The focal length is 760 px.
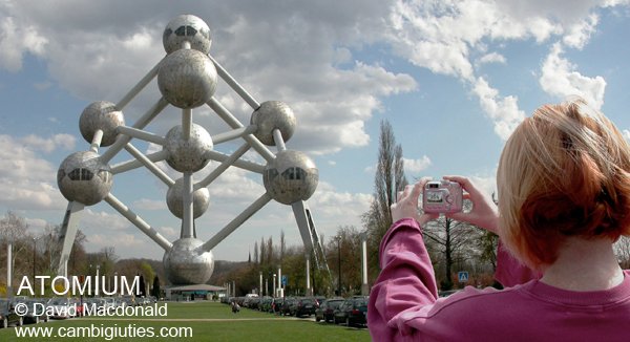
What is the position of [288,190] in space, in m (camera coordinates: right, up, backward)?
(-1.25, -0.91, -35.62)

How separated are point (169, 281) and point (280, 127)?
9.55m

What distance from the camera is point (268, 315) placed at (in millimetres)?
43281

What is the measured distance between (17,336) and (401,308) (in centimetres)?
2233

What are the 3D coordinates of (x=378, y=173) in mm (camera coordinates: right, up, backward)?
(3634, -150, -43688)

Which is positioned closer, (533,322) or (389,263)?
(533,322)

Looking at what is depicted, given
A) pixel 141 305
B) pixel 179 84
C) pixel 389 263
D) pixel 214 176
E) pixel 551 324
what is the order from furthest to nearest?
pixel 141 305
pixel 214 176
pixel 179 84
pixel 389 263
pixel 551 324

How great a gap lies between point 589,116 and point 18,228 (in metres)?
77.5

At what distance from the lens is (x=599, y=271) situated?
4.12ft

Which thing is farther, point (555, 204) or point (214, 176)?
point (214, 176)

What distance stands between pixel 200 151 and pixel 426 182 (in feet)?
116

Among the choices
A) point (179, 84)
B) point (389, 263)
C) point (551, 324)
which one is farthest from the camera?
point (179, 84)

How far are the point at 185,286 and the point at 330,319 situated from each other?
36.5ft

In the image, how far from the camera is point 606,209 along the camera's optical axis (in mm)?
1236

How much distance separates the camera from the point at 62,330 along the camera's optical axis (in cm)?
2359

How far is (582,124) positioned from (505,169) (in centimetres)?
15

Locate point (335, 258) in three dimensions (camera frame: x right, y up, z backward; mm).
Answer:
(1868, -8001, -69688)

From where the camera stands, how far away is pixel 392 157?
44.0 m

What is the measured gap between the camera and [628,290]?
1233 millimetres

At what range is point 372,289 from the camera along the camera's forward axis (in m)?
1.42

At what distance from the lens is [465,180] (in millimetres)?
1675

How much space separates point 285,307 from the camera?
42.0 meters

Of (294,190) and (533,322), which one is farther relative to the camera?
(294,190)
